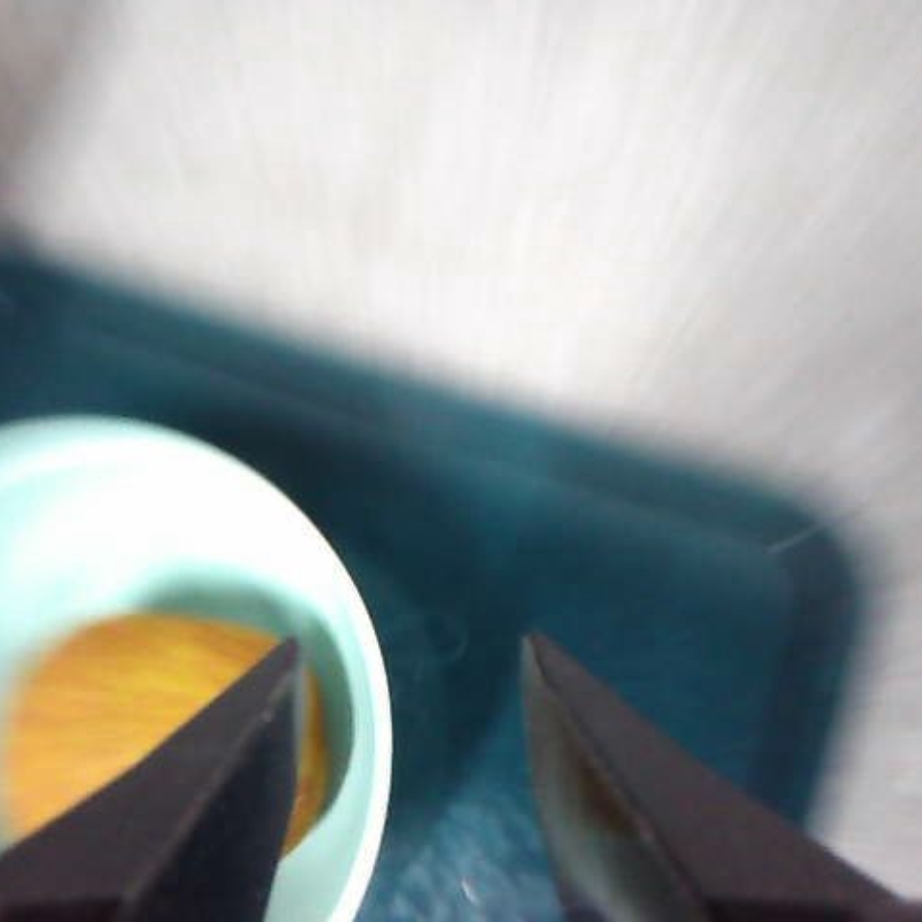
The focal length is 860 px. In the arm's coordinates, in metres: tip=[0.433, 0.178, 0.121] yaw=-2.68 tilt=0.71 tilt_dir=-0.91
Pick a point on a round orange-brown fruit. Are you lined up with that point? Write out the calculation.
Round orange-brown fruit: pixel (106, 696)
Going straight down, the gripper lands at: (469, 698)
Error right in the image ~ -0.070 m
Error up in the image ~ -0.002 m
Image right, in the arm's axes = (cos(yaw), sin(yaw)) = (cos(-2.68), sin(-2.68)) = (-0.895, -0.445)
Image up, in the arm's axes = (-sin(yaw), cos(yaw)) = (0.445, -0.895)
Move = error right * image right + error up * image up = -0.070 * (-0.895, -0.445) + (-0.002) * (0.445, -0.895) = (0.062, 0.033) m
Goal = tip + move = (0.433, 0.178) + (0.062, 0.033) = (0.495, 0.211) m
Distance to move = sqrt(0.062**2 + 0.033**2) = 0.070 m
Lined up (within 0.02 m)? 0.070 >= 0.02, so no
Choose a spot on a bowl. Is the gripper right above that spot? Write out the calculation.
Bowl: pixel (24, 533)
Going straight down, the gripper lands at: (469, 698)
Error right in the image ~ -0.094 m
Error up in the image ~ 0.032 m
Image right, in the arm's axes = (cos(yaw), sin(yaw)) = (cos(-2.68), sin(-2.68)) = (-0.895, -0.445)
Image up, in the arm's axes = (-sin(yaw), cos(yaw)) = (0.445, -0.895)
Move = error right * image right + error up * image up = -0.094 * (-0.895, -0.445) + 0.032 * (0.445, -0.895) = (0.098, 0.013) m
Goal = tip + move = (0.433, 0.178) + (0.098, 0.013) = (0.531, 0.191) m
Distance to move = sqrt(0.098**2 + 0.013**2) = 0.099 m
Lined up (within 0.02 m)? 0.099 >= 0.02, so no
